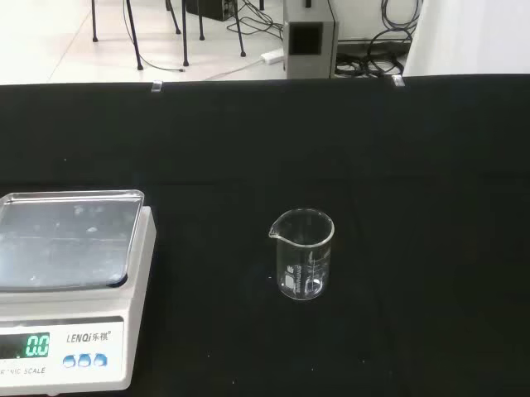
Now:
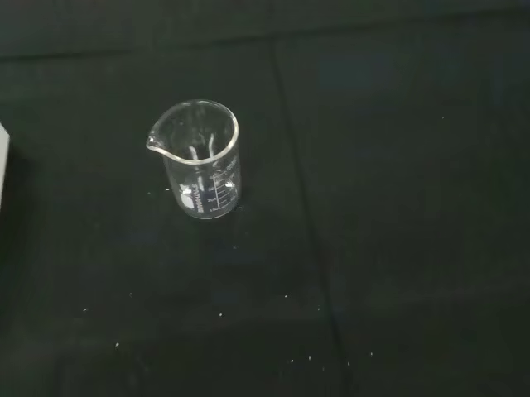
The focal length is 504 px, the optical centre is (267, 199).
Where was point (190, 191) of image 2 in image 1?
[294, 271]
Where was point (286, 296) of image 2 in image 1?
[363, 361]
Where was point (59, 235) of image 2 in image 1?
[190, 301]
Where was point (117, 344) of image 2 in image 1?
[233, 382]
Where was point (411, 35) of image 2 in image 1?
[457, 186]
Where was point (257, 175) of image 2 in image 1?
[340, 272]
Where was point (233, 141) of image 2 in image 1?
[331, 234]
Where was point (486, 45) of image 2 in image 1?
[517, 197]
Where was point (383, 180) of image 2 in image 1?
[439, 285]
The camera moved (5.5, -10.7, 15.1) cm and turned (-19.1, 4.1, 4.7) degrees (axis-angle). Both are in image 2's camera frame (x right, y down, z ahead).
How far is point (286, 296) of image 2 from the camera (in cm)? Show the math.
Same point in image 1: (363, 361)
Lens distortion: small
Corrected for the turn = (363, 361) rotated by (19.1, -4.1, -4.7) degrees = (328, 181)
Parallax in y = 181 - 296 = -115 px
Pixels from centre = 181 - 199 = -18 px
Depth = (focal length · move down - pixels from centre · move ahead) / parallax = (504 · (-10.7) - (-18) · 15.1) / (-115) = (-5392.8 - (-271.8)) / (-115) = -5121 / (-115) = 44.5 cm
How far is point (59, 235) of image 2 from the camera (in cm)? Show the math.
Same point in image 1: (190, 301)
Lens distortion: small
Corrected for the turn = (190, 301) rotated by (19.1, -4.1, -4.7) degrees = (155, 139)
Parallax in x = 155 - 59 = 96 px
Pixels from centre = 155 - 267 = -112 px
Depth = (focal length · move right - pixels from centre · move ahead) / parallax = (504 · 5.5 - (-112) · 15.1) / 96 = (2772 - (-1691.2)) / 96 = 4463.2 / 96 = 46.5 cm
